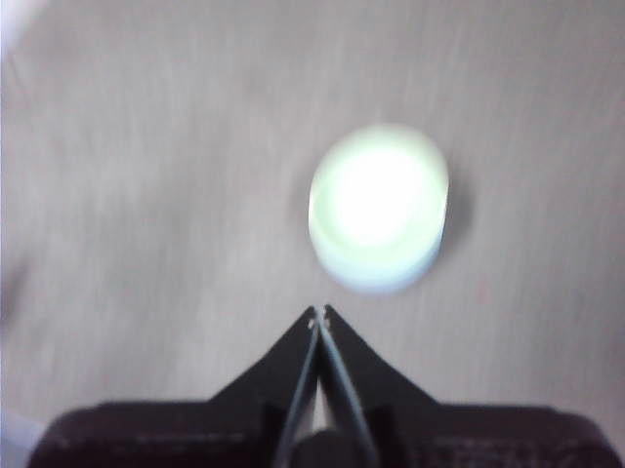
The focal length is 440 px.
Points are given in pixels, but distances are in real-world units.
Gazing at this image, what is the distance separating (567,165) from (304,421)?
0.521 meters

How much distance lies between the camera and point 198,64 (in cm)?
72.5

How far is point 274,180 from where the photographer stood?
583 millimetres

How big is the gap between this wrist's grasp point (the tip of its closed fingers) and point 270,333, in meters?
0.358

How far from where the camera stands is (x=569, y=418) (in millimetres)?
57

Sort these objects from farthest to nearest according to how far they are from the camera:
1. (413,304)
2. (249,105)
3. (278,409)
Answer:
(249,105) → (413,304) → (278,409)

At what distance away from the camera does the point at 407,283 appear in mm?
477

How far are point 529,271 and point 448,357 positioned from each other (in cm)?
12.6

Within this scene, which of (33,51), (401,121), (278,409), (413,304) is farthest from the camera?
(33,51)

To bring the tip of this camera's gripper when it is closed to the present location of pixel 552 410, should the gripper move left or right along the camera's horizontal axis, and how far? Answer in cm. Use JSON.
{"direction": "right", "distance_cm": 3.1}

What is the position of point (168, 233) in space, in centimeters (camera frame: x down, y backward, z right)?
(0.1, -57.0, -19.6)

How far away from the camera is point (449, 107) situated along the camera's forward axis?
1.927 feet

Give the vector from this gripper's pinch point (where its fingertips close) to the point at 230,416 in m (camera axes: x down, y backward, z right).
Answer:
(-0.003, 0.078, -0.011)

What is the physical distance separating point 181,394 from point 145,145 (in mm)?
378

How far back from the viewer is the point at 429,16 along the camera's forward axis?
2.221 ft

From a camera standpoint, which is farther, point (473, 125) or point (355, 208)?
point (473, 125)

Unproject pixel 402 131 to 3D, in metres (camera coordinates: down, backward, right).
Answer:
(-0.135, -0.584, 0.109)

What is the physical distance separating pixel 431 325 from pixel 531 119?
29.9cm

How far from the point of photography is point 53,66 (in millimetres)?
795

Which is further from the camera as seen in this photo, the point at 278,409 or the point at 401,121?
the point at 401,121

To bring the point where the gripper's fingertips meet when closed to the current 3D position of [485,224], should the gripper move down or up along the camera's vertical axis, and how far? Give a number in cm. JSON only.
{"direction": "up", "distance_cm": 3.5}

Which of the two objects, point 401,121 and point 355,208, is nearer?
point 355,208

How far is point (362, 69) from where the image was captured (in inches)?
25.63

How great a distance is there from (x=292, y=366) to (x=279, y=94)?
2.025 feet

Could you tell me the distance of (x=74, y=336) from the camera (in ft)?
1.700

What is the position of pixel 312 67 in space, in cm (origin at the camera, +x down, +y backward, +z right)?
(-25.2, -67.4, -1.3)

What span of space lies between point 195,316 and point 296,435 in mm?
436
